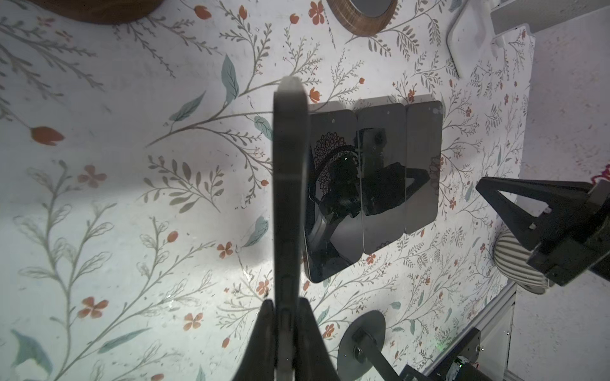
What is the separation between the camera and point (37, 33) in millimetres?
105

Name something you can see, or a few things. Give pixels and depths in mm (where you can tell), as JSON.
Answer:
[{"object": "slim black phone", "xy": [287, 197]}, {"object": "white flower-patterned table", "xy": [115, 197], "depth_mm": 129}]

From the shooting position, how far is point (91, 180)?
123mm

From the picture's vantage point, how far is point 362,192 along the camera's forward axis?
0.218m

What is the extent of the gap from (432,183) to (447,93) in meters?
0.114

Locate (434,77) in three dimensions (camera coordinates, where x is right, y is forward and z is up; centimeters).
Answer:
(18.3, 26.3, 12.9)

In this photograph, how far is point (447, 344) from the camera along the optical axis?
1.265 feet

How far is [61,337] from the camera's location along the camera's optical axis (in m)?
0.126

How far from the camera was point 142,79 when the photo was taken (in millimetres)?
128

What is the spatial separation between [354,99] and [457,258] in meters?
0.333

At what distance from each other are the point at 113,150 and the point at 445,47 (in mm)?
360

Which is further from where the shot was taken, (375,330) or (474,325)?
(474,325)

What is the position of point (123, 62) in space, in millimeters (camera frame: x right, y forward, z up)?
(-94, 123, 68)

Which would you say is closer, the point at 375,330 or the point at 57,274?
the point at 57,274

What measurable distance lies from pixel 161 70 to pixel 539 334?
0.885 meters

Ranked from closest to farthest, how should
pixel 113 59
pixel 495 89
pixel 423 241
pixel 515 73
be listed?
pixel 113 59
pixel 423 241
pixel 495 89
pixel 515 73

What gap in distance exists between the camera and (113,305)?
5.37 inches

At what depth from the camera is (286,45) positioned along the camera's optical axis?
0.167 m
